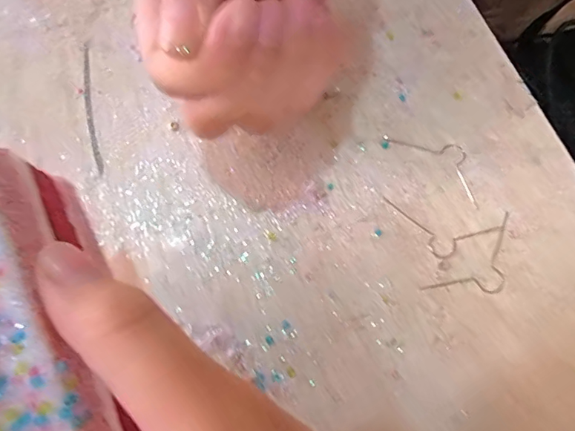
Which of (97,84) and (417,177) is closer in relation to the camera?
(417,177)

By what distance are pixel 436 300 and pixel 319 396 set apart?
51mm

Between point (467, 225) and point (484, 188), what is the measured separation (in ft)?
0.058

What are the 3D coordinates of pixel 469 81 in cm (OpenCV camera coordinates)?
(7.9, -5.8, 19.7)

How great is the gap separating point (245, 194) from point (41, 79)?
0.357 ft

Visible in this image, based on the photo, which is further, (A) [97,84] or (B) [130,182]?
(A) [97,84]

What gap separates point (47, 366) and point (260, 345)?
0.071 metres

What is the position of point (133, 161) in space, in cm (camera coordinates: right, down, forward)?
(-6.1, -2.1, 18.8)

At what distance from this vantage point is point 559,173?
17.6 centimetres

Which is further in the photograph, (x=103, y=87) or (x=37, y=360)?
(x=103, y=87)

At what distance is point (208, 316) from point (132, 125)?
0.088 m

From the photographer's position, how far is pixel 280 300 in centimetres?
16.3

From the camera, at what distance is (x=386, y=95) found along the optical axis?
19.7 cm

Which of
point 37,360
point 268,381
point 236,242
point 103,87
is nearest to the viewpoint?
point 37,360

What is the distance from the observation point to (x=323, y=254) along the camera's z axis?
0.553 feet

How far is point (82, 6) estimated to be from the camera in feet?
0.748

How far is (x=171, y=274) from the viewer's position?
0.549 ft

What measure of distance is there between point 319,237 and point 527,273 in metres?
0.075

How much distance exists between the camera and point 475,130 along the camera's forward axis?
0.187 metres

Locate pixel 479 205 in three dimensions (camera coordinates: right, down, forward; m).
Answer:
(0.073, -0.004, 0.173)

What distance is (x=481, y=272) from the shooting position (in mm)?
162

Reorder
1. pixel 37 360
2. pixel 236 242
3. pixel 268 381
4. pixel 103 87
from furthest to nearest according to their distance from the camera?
pixel 103 87
pixel 236 242
pixel 268 381
pixel 37 360

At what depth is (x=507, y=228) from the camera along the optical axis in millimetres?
168
